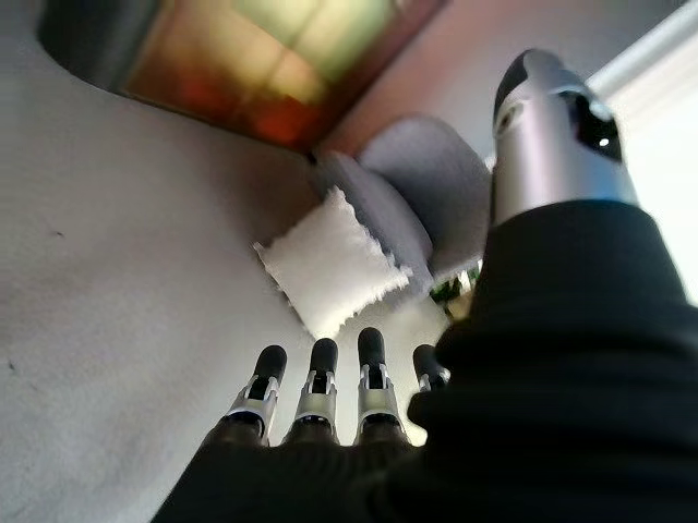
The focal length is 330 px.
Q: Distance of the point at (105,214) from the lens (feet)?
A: Roughly 2.9 feet.
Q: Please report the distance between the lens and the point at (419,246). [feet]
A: Roughly 4.6 feet.
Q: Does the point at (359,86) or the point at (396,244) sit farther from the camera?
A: The point at (359,86).
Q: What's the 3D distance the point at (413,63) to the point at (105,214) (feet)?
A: Roughly 5.4 feet.
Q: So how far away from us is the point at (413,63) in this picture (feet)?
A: Roughly 5.9 feet.
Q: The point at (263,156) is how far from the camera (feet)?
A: Roughly 5.5 feet.
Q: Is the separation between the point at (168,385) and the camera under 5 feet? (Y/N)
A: Y.
